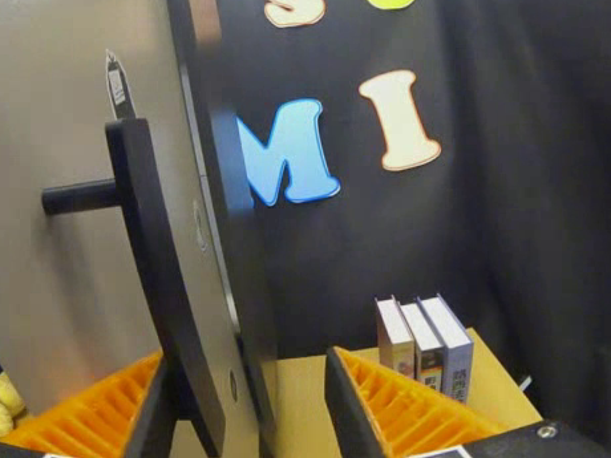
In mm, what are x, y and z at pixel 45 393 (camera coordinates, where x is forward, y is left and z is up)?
(98, 71, -58)

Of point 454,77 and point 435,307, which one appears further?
point 454,77

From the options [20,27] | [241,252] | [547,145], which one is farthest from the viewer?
[547,145]

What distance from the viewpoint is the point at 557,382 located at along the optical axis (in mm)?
928

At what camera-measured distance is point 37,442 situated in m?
0.076

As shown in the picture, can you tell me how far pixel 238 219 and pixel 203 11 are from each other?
0.963 ft

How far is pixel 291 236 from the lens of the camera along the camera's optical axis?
106.1cm

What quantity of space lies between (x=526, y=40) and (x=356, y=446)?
1.131 m

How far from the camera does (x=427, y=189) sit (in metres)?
1.078

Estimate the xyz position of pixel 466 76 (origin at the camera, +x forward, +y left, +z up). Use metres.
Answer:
(1.055, -0.464, 0.458)

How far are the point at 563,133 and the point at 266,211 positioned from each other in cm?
77.0

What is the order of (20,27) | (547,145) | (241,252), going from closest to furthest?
1. (20,27)
2. (241,252)
3. (547,145)

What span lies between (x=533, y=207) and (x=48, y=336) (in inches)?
42.45

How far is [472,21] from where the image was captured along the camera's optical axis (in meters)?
1.015

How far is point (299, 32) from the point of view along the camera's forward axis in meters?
1.066

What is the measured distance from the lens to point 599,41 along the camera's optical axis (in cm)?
66.8

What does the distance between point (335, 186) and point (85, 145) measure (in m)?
0.931

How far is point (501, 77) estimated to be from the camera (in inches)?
38.70

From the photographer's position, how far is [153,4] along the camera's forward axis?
295 mm

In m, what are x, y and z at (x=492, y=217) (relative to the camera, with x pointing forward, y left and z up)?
(1.055, -0.495, 0.020)

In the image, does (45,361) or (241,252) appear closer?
(45,361)

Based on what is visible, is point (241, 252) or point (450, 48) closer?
point (241, 252)

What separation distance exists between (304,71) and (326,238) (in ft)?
1.659
